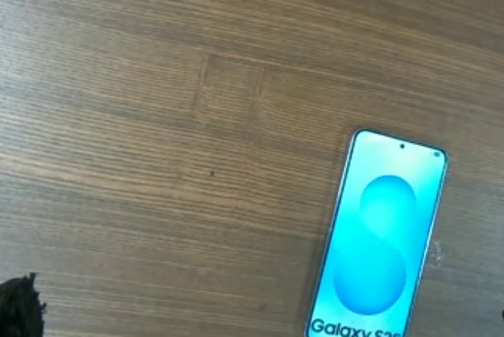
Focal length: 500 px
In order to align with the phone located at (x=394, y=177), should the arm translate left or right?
Right

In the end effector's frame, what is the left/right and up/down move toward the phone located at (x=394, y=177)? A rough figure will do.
7 cm right, 10 cm down

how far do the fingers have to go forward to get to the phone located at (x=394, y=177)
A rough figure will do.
22 cm

